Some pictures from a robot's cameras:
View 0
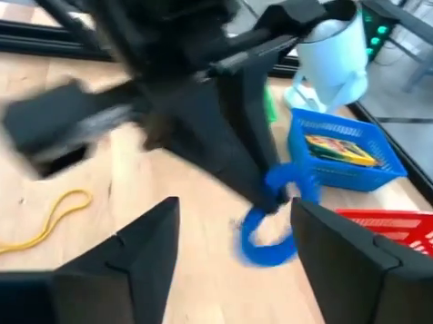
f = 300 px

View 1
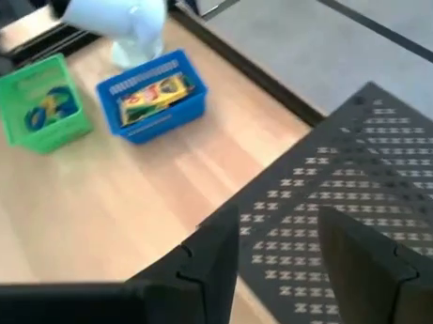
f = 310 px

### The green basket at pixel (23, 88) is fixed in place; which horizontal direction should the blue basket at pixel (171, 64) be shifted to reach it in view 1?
left

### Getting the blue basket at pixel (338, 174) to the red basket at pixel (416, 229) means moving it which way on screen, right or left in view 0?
right

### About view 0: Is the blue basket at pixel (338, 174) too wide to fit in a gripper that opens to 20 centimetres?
no

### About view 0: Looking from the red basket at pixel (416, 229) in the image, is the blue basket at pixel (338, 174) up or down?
up

